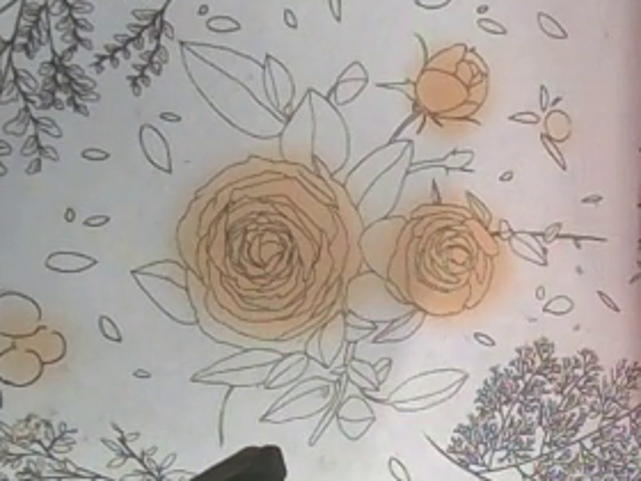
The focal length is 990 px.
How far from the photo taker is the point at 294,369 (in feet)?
0.719

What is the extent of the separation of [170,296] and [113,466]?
1.42 inches

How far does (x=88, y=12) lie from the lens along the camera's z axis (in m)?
0.205

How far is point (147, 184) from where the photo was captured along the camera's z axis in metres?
0.209

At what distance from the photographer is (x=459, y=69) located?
0.752 ft

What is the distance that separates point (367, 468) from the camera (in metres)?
0.225

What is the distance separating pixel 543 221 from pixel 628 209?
0.026 m

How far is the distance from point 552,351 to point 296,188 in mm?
76

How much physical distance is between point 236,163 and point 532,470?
0.340 ft

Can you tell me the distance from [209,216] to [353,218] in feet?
0.102

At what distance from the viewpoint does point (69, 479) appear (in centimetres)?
20.6

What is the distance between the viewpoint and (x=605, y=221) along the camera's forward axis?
243 millimetres

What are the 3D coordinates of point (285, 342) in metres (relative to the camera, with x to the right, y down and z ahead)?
(-0.007, 0.022, 0.218)

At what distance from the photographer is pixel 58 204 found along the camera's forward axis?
0.204 meters

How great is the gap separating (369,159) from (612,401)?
90 millimetres

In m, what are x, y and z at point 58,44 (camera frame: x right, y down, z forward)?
(-0.047, -0.036, 0.203)

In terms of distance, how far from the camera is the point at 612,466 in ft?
0.810

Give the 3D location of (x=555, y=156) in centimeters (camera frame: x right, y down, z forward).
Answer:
(5.8, -2.1, 23.8)
